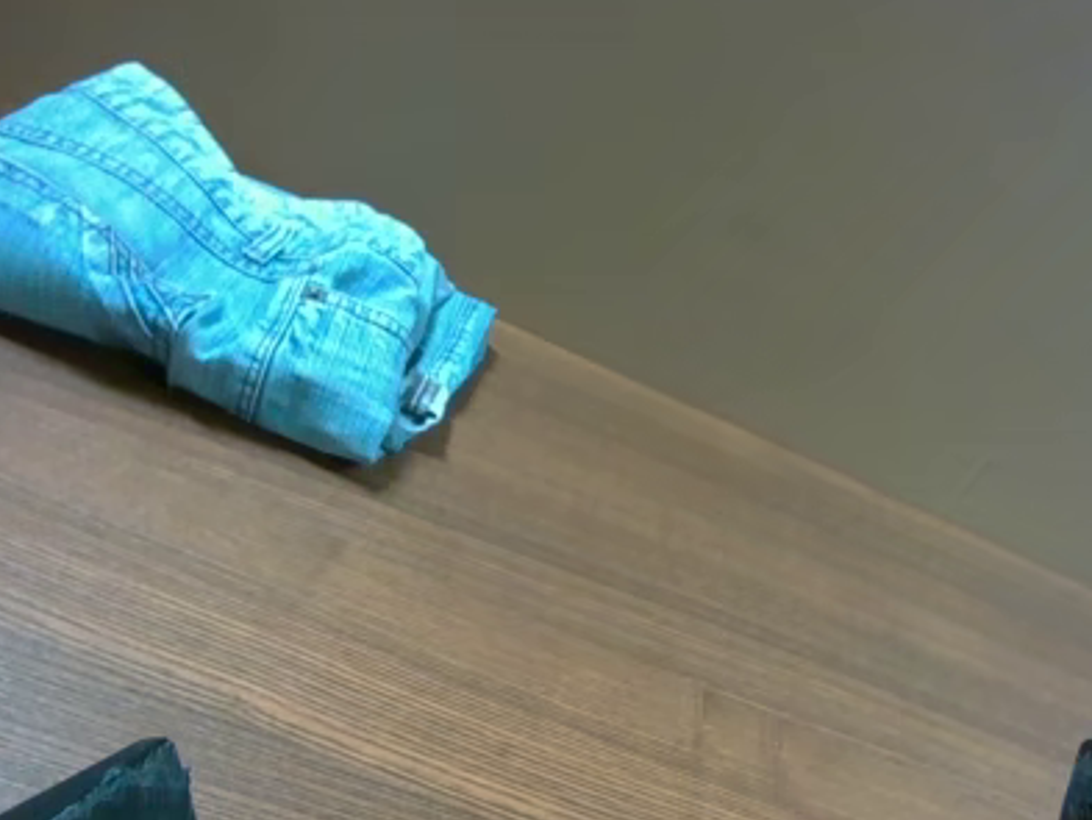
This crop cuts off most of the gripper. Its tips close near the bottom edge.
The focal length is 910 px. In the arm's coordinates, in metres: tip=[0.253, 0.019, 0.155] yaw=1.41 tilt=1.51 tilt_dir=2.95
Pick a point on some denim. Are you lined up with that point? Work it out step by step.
Denim: at (81, 215)
Spot straight below the gripper: below the picture
Error right in the picture ≈ -0.207 m
Error up in the picture ≈ 0.319 m
Picture right, in the arm's axes = (cos(yaw), sin(yaw)) = (cos(1.41), sin(1.41)) = (0.160, 0.987)
Picture up, in the arm's axes = (-sin(yaw), cos(yaw)) = (-0.987, 0.160)
Move = error right × picture right + error up × picture up = -0.207 × (0.160, 0.987) + 0.319 × (-0.987, 0.160) = (-0.348, -0.153) m
Target = tip + move = (0.253, 0.019) + (-0.348, -0.153) = (-0.095, -0.134) m
Distance to move = √((-0.348)² + (-0.153)²) = 0.380 m
Lined up (within 0.02 m)? 0.380 ≥ 0.02, so no
